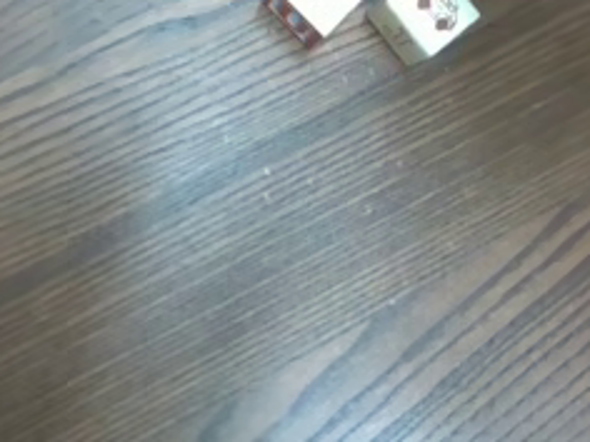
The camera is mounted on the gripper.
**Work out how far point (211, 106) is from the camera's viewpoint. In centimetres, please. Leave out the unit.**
34.8

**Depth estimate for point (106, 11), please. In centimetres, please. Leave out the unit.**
33.6

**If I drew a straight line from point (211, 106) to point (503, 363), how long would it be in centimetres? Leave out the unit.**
17.5

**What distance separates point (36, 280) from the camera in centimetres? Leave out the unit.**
33.6

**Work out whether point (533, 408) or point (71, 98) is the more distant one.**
point (533, 408)

